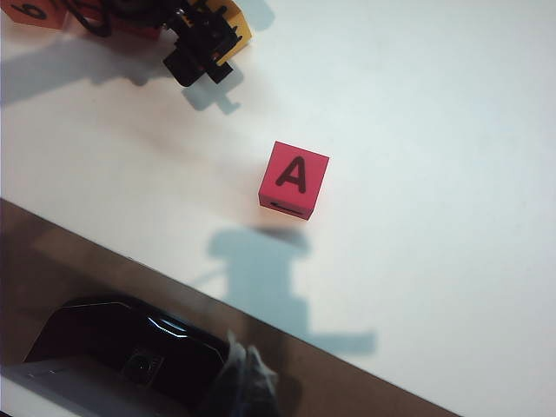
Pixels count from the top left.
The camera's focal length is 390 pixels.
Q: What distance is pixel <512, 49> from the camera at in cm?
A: 43.2 centimetres
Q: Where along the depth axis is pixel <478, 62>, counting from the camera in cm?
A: 42.7 centimetres
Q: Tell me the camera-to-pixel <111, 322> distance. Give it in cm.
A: 97.4 centimetres
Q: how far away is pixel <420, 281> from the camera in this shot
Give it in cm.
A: 38.0 centimetres
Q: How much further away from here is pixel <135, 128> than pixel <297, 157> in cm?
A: 5.4 centimetres
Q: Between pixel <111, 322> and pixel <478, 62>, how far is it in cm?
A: 94.3 centimetres
